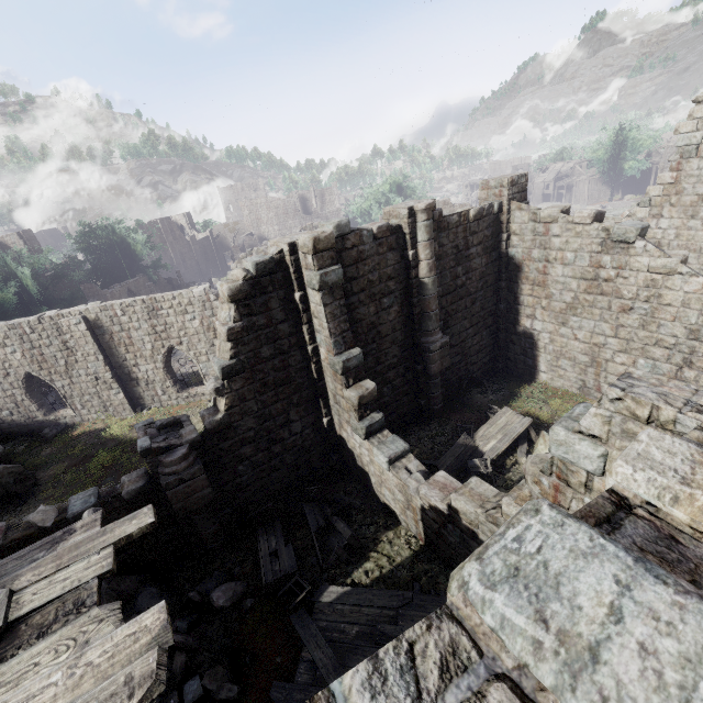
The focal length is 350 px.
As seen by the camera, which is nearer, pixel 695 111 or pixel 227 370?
pixel 227 370

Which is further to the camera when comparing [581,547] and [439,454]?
[439,454]

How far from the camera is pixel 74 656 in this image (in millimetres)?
2844

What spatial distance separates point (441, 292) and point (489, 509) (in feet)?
26.6

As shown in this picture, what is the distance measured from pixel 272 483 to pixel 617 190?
9031 centimetres

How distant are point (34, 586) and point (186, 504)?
5983mm

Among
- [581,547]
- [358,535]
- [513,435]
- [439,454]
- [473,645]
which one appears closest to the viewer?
[473,645]

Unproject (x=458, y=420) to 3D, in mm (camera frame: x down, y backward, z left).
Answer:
(2783, -14250, -4342)

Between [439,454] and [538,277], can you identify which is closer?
[439,454]

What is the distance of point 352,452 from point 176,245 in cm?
6856

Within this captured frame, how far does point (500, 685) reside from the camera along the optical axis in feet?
3.57

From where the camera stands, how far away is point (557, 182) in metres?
79.9

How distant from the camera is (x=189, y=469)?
908cm

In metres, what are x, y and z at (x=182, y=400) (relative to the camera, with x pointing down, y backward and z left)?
(2.88, -20.72, 9.94)

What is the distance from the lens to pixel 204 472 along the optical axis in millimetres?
9289

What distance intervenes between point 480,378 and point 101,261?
142 feet

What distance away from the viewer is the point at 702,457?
2207mm

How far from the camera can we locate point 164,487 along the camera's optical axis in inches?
346

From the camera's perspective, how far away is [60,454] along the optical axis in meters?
18.2

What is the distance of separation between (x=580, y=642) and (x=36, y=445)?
2618cm

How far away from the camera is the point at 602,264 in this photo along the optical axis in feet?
38.7

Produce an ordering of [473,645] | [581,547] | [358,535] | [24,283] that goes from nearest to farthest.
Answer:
[473,645] < [581,547] < [358,535] < [24,283]

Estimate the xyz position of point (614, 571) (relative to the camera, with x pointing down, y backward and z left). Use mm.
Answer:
(824, -1314, -984)
